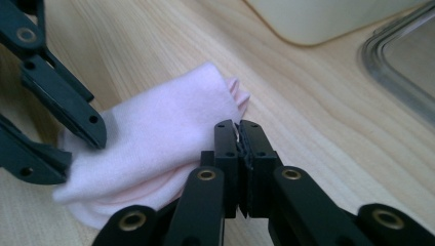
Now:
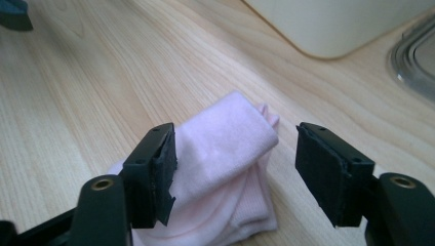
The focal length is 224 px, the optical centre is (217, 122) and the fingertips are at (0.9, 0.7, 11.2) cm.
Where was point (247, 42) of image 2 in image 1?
[226, 21]
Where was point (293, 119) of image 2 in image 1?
[264, 98]
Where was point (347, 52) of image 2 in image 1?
[321, 41]
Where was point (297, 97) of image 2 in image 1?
[269, 78]
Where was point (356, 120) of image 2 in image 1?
[324, 105]
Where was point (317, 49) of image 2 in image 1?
[293, 34]
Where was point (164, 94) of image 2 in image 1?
[132, 61]
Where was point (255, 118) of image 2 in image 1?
[223, 93]
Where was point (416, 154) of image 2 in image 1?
[374, 141]
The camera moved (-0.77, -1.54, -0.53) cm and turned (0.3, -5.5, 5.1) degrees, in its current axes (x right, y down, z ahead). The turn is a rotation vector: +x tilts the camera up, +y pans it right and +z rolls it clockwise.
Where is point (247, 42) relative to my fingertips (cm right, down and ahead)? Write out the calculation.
Same point in image 1: (226, 21)
Lens distortion: small
With the camera's turn undone = (226, 21) rotated by (-0.3, 5.5, -5.1) degrees = (239, 20)
Shift in y = 20 − 42 = -22 px
Pixels from centre = 20 − 122 = -102 px
Depth = (focal length × move down − pixels from centre × move ahead) / shift = (224 × (-1.54) − (-102) × (-0.53)) / (-22) = (-344.96 − 54.06) / (-22) = -399.02 / (-22) = 18.1 cm
Right of the camera = (x − centre x) × depth / focal length = (247 − 217) × 18.1 / 224 = 2.4 cm
Down from the camera = (y − centre y) × depth / focal length = (42 − 122) × 18.1 / 224 = -6.5 cm
From the fingertips = (right, down, depth) − fingertips = (2.4, -6.5, 18.1) − (0.9, 0.7, 11.2) = (1.5, -7.2, 6.9) cm
Between the fingers? no
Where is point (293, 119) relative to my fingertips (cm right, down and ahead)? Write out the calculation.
Same point in image 1: (264, 98)
Lens distortion: small
With the camera's turn undone = (264, 98) rotated by (-0.3, 5.5, -5.1) degrees = (285, 93)
Shift in y = 93 − 119 = -26 px
Pixels from centre = 93 − 122 = -29 px
Depth = (focal length × move down − pixels from centre × move ahead) / shift = (224 × (-1.54) − (-29) × (-0.53)) / (-26) = (-344.96 − 15.37) / (-26) = -360.33 / (-26) = 13.9 cm
Right of the camera = (x − centre x) × depth / focal length = (293 − 217) × 13.9 / 224 = 4.7 cm
Down from the camera = (y − centre y) × depth / focal length = (119 − 122) × 13.9 / 224 = -0.2 cm
From the fingertips = (right, down, depth) − fingertips = (4.7, -0.2, 13.9) − (0.9, 0.7, 11.2) = (3.8, -0.9, 2.7) cm
Between the fingers? no
